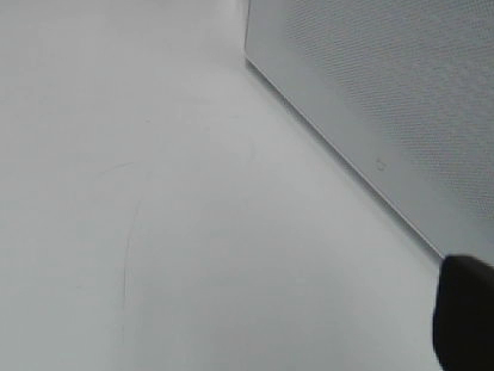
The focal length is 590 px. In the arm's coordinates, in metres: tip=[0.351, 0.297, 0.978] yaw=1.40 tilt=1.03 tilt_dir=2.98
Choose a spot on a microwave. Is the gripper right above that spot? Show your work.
Microwave: at (425, 69)
Spot straight below the gripper: below the picture
Error right in the picture ≈ 0.129 m
Error up in the picture ≈ 0.212 m
Picture right, in the arm's axes = (cos(yaw), sin(yaw)) = (cos(1.40), sin(1.40)) = (0.170, 0.985)
Picture up, in the arm's axes = (-sin(yaw), cos(yaw)) = (-0.985, 0.170)
Move = error right × picture right + error up × picture up = 0.129 × (0.170, 0.985) + 0.212 × (-0.985, 0.170) = (-0.187, 0.163) m
Target = tip + move = (0.351, 0.297) + (-0.187, 0.163) = (0.164, 0.460) m
Distance to move = √((-0.187)² + 0.163²) = 0.248 m
Lined up (within 0.02 m)? 0.248 ≥ 0.02, so no
